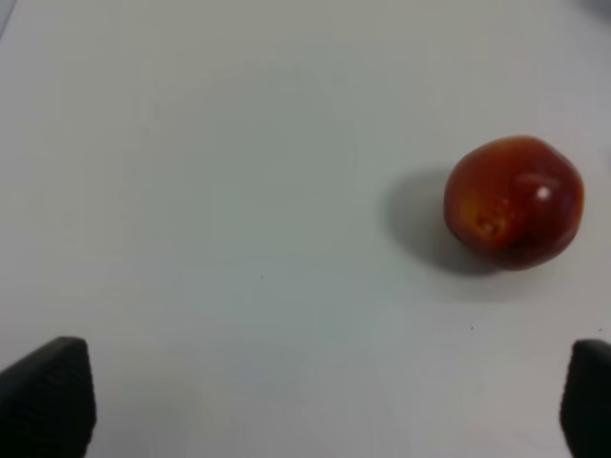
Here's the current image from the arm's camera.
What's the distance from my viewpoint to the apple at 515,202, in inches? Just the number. 12.1
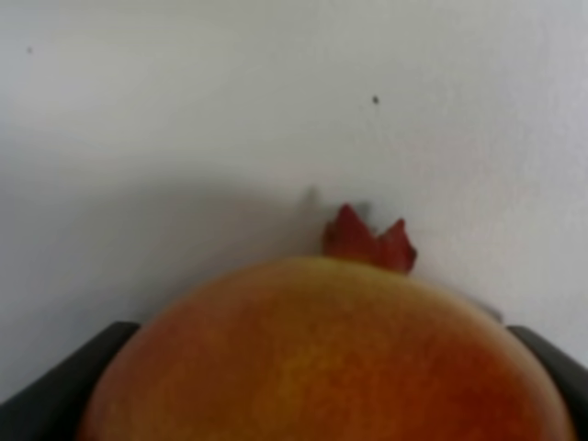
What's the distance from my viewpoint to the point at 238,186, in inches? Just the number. 3.8
